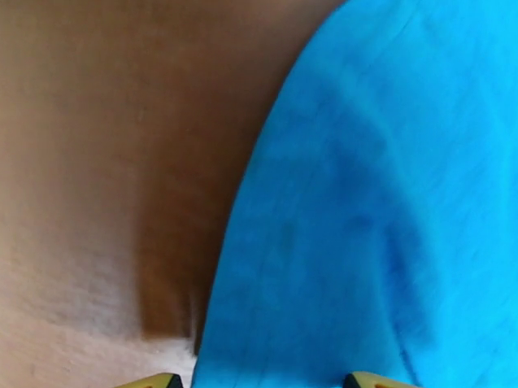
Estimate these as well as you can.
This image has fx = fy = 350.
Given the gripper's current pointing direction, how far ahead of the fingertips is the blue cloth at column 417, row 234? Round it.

3 cm

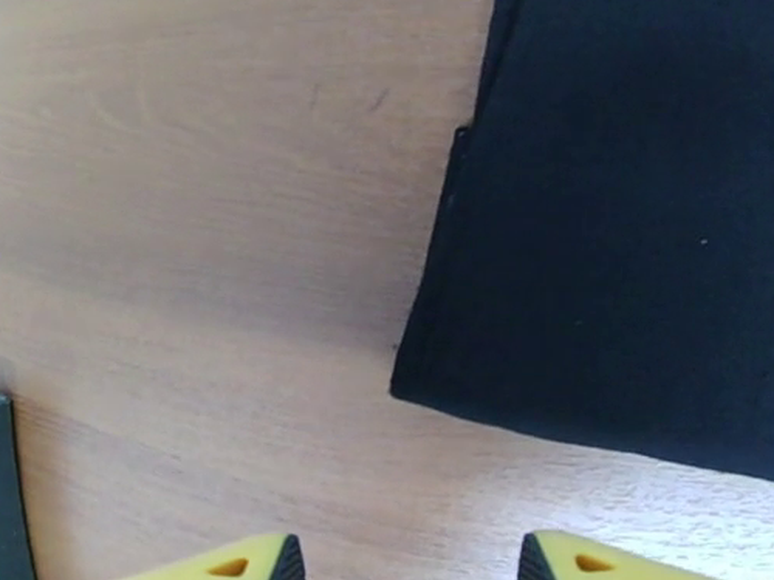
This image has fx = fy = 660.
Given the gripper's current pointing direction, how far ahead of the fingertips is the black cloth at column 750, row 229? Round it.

9 cm

